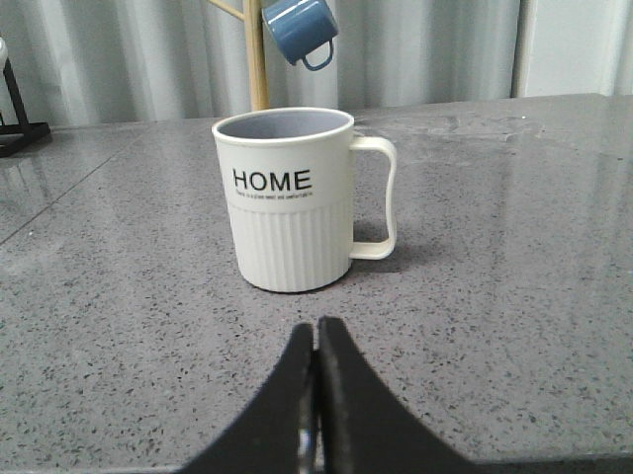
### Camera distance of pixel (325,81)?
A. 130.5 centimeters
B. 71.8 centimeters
B. 71.8 centimeters

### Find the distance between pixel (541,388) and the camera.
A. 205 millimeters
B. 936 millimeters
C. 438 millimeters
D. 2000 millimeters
A. 205 millimeters

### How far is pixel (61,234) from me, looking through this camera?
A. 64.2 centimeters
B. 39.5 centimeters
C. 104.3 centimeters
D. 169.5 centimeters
B. 39.5 centimeters

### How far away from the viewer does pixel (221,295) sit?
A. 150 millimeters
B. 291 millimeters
B. 291 millimeters

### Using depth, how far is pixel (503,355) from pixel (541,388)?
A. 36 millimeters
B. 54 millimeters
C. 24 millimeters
C. 24 millimeters

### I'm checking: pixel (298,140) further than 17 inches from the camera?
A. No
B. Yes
A. No

